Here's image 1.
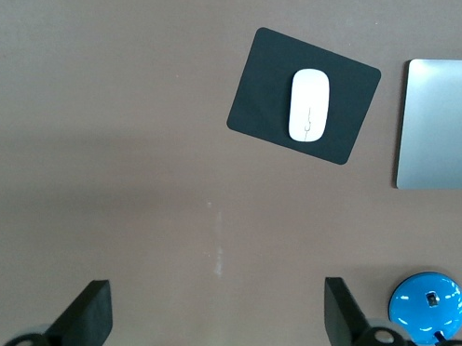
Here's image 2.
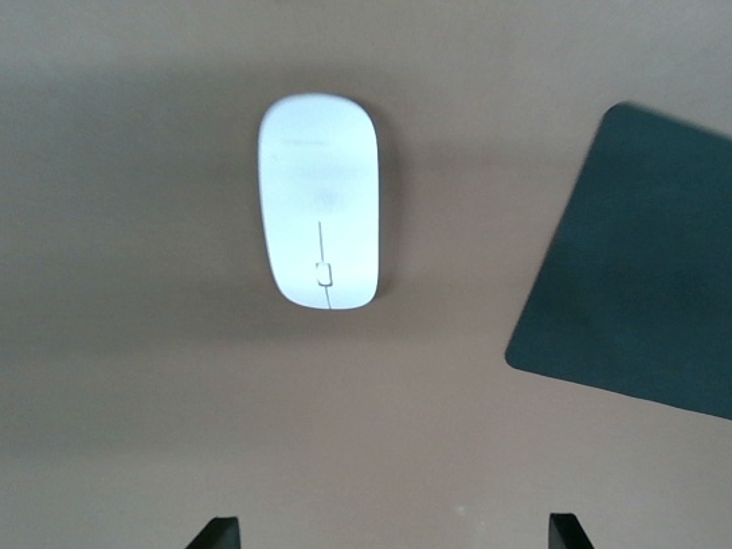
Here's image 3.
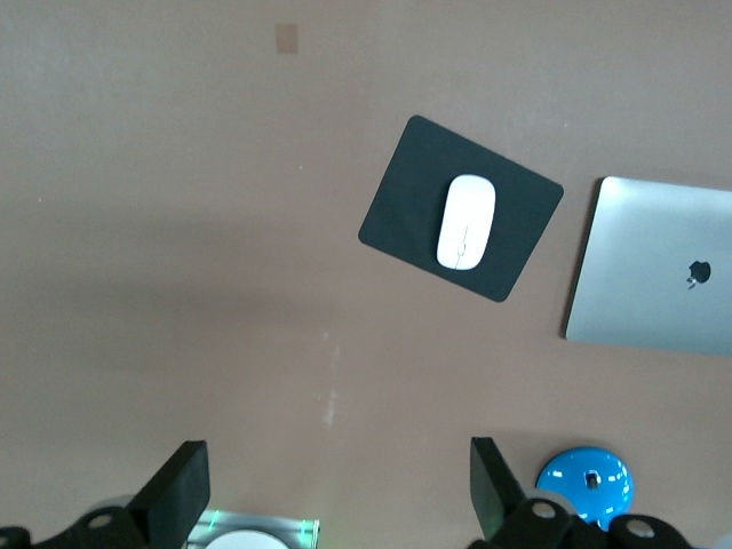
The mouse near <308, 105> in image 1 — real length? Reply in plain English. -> Estimated 11.3 cm.
